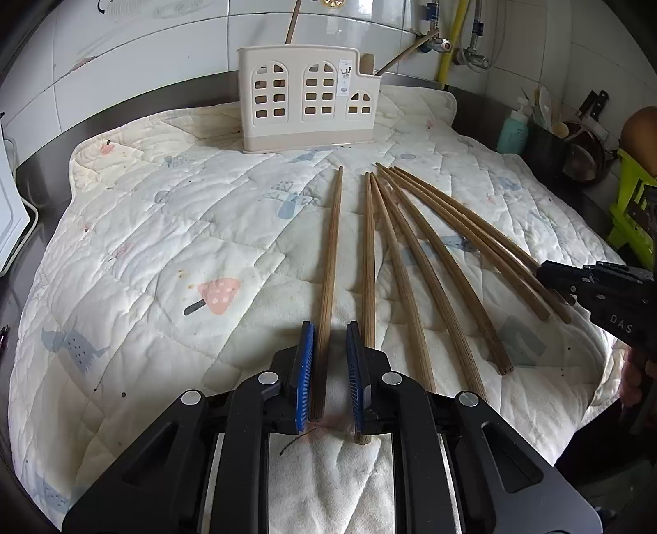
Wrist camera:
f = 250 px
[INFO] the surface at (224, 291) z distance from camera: 13.9 centimetres.
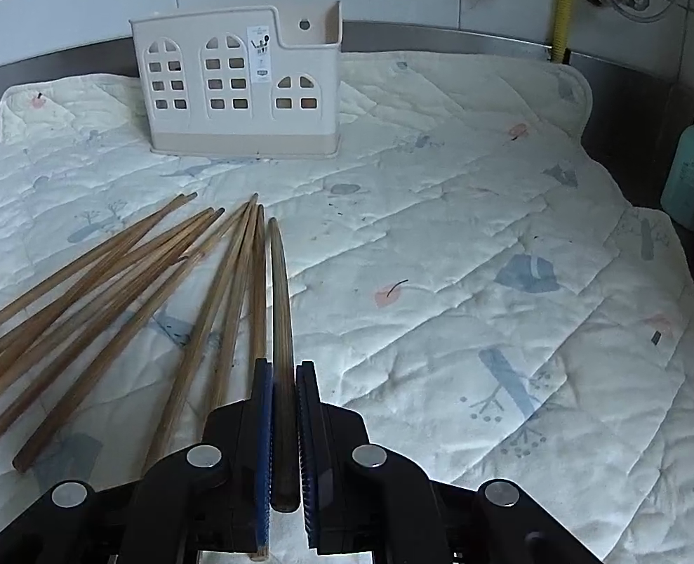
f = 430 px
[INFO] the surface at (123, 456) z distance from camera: 15.6 centimetres.
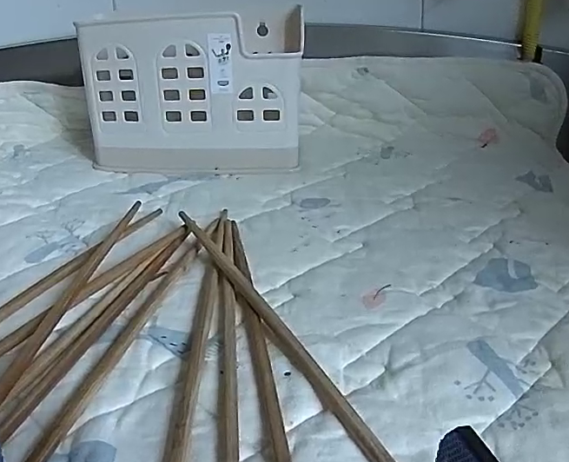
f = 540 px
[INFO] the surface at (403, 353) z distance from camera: 26.8 centimetres.
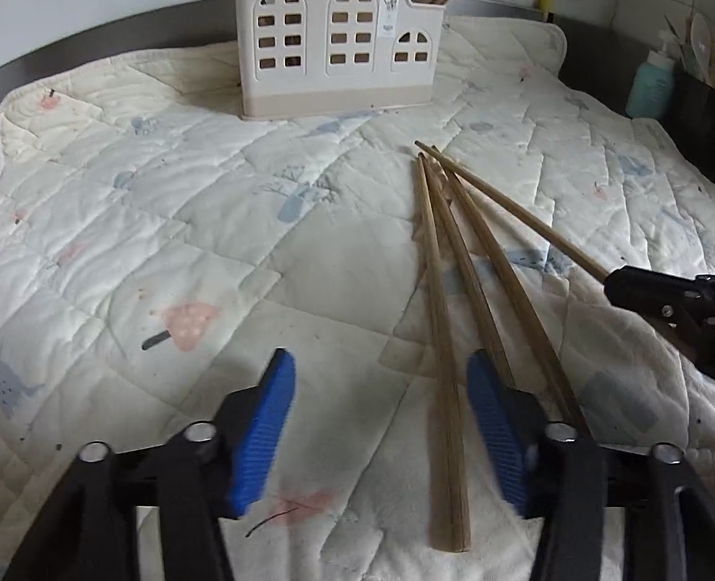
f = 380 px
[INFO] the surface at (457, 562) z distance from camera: 9.8 centimetres.
